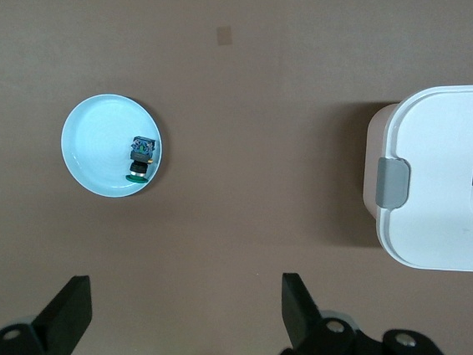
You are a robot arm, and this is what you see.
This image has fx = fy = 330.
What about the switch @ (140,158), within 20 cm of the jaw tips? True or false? false
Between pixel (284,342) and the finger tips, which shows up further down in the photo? pixel (284,342)
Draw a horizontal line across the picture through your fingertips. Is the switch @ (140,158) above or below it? above
